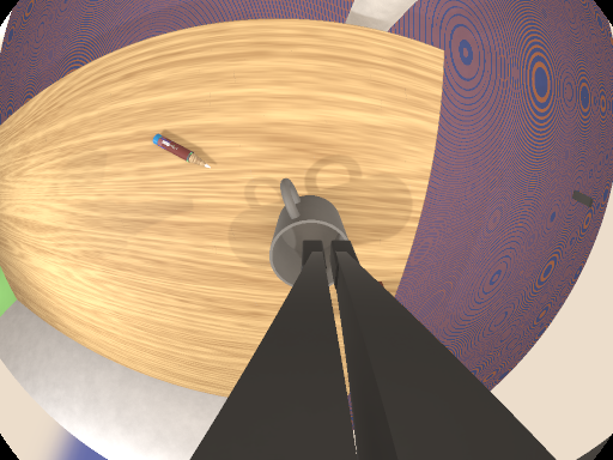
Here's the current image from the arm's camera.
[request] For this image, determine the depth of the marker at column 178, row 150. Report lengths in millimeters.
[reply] Around 250 mm.
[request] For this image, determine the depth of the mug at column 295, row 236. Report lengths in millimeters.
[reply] Around 313 mm.
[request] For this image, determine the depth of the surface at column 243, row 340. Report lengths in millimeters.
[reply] Around 419 mm.
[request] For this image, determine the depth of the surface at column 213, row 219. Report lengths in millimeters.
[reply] Around 306 mm.
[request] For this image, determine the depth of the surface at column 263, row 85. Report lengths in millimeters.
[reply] Around 233 mm.
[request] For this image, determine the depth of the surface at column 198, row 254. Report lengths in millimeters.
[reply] Around 331 mm.
